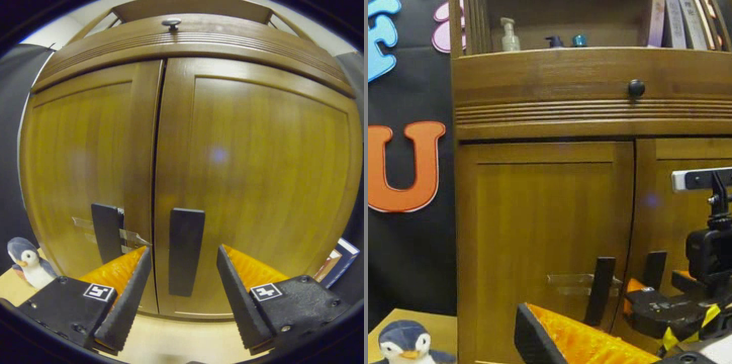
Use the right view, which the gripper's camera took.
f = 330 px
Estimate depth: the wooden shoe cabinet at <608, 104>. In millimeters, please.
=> 452 mm
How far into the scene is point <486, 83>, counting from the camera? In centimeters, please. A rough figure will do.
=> 45 cm
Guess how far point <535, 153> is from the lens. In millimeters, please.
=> 464 mm
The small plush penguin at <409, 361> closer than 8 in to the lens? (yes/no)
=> no
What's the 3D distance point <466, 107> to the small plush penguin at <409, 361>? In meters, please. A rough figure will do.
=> 0.52 m
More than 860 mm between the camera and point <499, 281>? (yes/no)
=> no
